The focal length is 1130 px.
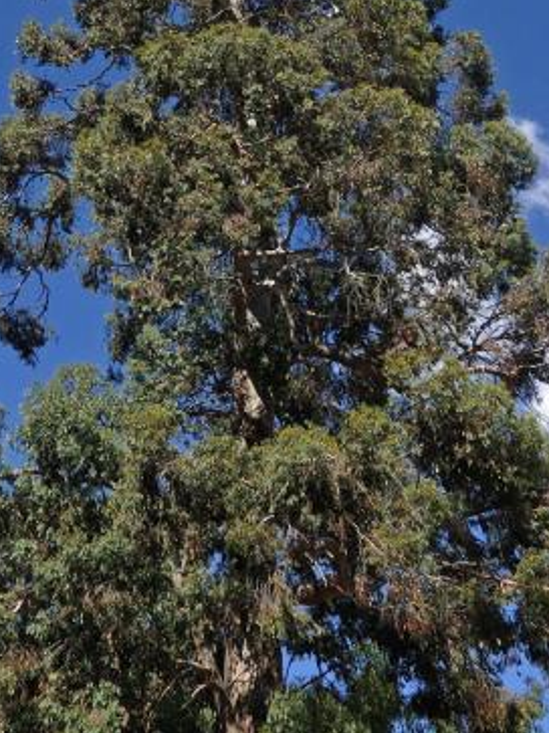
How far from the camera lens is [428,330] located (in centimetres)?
1207

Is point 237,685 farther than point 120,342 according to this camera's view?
No

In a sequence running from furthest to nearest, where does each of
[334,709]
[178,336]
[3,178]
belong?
[3,178], [178,336], [334,709]

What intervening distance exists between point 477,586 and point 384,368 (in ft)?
8.09

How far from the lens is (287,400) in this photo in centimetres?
1204

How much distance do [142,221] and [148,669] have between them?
4426 mm

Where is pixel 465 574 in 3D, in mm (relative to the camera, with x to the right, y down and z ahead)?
(1710, 1856, 10330)

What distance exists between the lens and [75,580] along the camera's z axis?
9.13m

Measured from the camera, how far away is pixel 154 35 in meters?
13.3

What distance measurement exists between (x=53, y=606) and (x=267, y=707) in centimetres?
198

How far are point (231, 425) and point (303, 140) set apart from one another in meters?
3.08

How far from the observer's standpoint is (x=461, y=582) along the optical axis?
9850 mm

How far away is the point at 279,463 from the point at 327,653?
7.99ft

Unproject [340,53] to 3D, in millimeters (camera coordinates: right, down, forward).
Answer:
(728, -3465, 12356)

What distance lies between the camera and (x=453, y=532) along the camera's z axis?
10.4m

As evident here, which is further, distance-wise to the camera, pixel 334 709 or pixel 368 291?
pixel 368 291

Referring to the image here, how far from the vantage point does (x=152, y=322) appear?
39.1 feet

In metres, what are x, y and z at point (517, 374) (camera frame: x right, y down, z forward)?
(2.66, 0.08, 12.43)

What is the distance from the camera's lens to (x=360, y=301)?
12.0m

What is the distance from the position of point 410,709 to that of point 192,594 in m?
2.29

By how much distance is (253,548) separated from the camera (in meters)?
9.30

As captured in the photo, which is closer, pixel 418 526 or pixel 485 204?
pixel 418 526

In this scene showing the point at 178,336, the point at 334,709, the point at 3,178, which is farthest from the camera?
the point at 3,178
